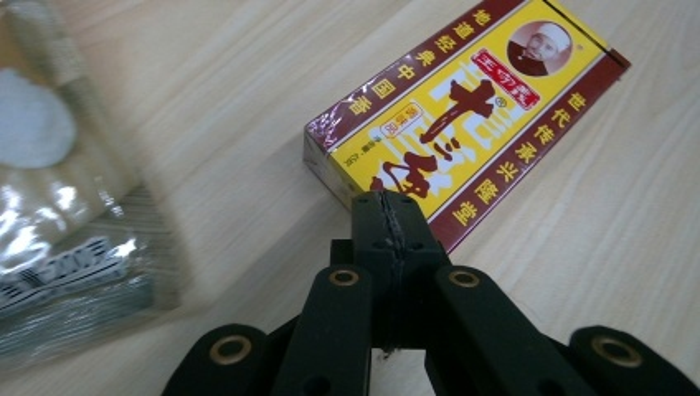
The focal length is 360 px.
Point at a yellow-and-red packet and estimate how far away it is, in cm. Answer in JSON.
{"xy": [438, 134], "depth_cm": 12.3}
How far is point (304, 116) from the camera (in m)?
0.143
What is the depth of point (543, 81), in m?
0.135
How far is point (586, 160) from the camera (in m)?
0.155
